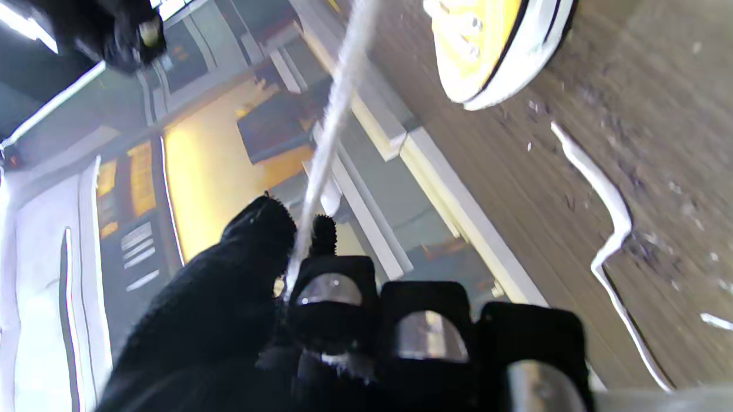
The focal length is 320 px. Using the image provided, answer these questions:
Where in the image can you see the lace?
[334, 122]

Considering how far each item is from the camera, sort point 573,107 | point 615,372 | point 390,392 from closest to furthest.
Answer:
1. point 390,392
2. point 573,107
3. point 615,372

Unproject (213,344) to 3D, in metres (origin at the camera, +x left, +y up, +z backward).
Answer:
(0.029, -0.026, -0.058)

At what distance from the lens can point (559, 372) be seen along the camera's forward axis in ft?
0.173

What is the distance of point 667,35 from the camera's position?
0.429ft

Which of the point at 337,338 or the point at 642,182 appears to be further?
the point at 642,182

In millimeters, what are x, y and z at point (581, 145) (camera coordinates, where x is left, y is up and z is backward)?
(-137, 38, -211)

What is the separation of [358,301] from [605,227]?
230mm

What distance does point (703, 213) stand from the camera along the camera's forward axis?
0.152 metres

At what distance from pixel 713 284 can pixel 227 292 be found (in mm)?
228

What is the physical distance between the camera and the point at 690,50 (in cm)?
12.6

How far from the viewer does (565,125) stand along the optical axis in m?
0.216

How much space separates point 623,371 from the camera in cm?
29.9

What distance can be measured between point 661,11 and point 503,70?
0.222 feet

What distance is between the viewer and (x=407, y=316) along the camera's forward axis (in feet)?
0.200

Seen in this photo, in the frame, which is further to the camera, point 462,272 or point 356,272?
point 462,272

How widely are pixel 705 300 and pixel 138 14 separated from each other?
1.091 ft

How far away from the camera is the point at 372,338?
0.065m
